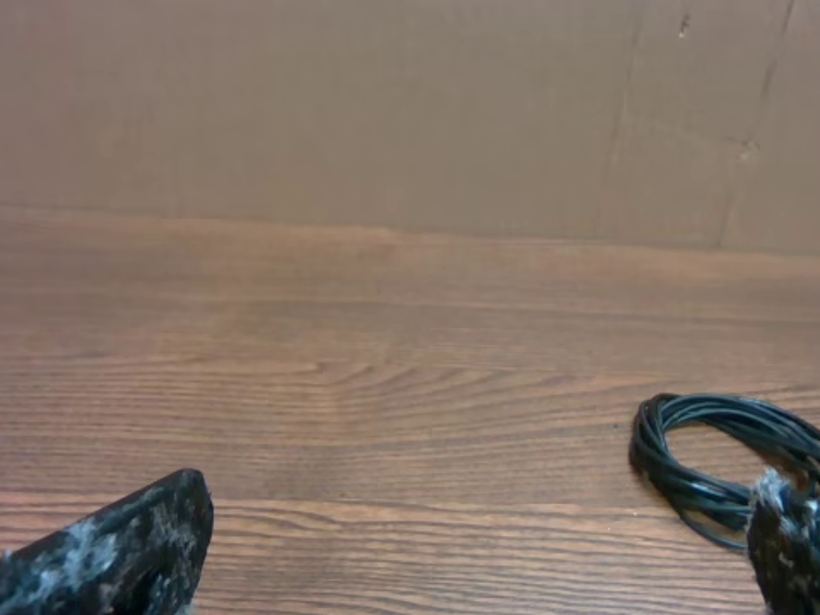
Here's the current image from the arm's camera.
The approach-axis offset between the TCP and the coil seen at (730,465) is 191mm.
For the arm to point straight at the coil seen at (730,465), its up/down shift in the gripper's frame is 162mm down.
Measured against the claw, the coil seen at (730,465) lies right.
